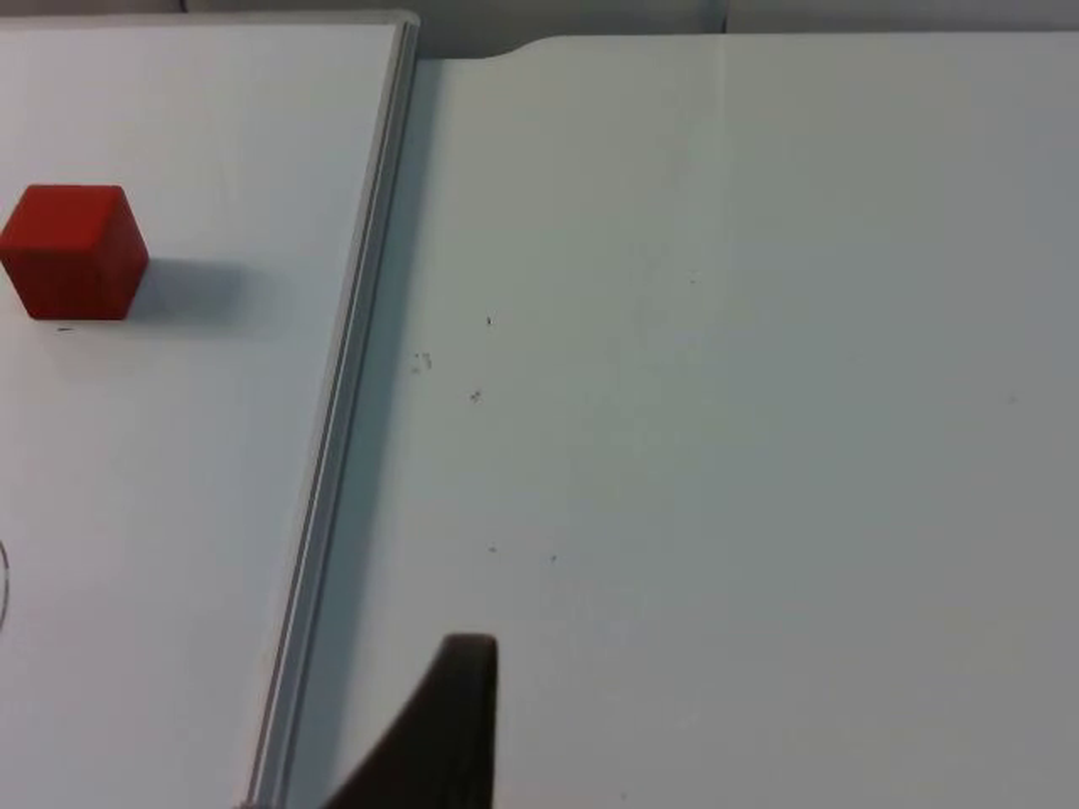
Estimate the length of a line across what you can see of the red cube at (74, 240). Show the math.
Real size: about 6.7 cm
Edge pixels: (74, 186), (74, 319)
Apparent size = 319 - 186 = 133 px
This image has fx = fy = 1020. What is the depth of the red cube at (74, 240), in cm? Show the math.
Depth = focal length * real size / apparent size = 1020 * 6.7 / 133 = 51.4 cm
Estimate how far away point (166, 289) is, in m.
0.56
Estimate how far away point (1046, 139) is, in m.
0.63
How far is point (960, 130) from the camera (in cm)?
64.2
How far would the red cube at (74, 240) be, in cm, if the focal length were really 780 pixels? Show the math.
Depth = focal length * real size / apparent size = 780 * 6.7 / 133 = 39.3 cm
